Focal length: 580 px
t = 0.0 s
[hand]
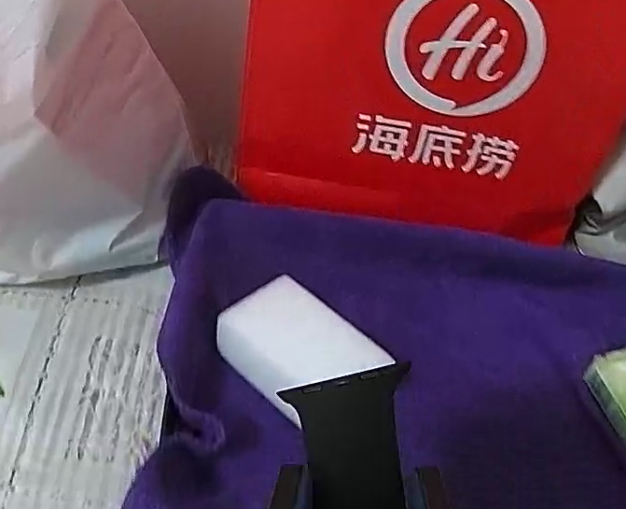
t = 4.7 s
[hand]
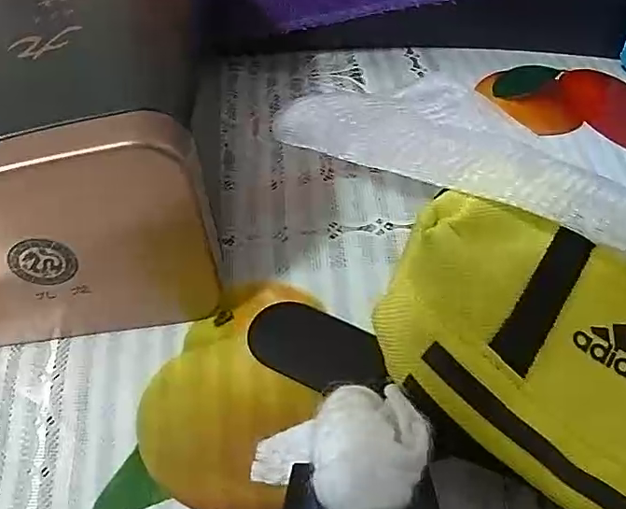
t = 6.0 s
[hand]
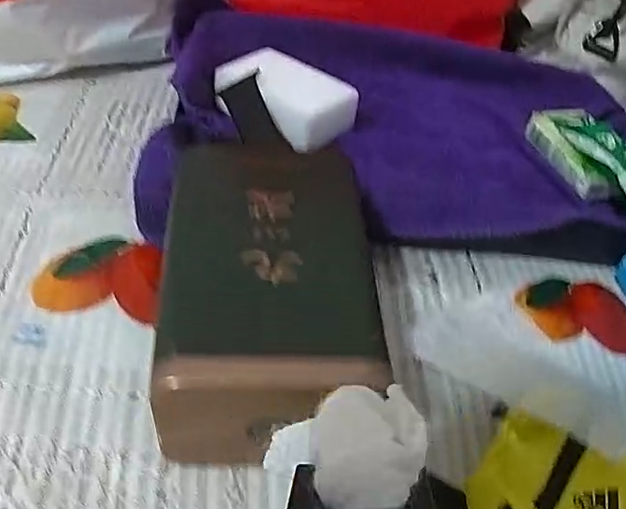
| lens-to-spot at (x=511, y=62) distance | 44.2 cm |
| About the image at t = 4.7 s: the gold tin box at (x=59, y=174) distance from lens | 10.7 cm |
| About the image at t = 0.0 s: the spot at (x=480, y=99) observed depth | 30.4 cm |
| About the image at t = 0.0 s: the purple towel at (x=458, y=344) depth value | 33.4 cm |
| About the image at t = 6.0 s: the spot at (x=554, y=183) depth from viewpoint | 36.8 cm |
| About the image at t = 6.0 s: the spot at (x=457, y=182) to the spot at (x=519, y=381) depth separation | 8.9 cm |
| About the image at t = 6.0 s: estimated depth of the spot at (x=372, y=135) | 37.2 cm |
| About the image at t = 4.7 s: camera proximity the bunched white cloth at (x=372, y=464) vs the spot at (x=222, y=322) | the bunched white cloth at (x=372, y=464) |
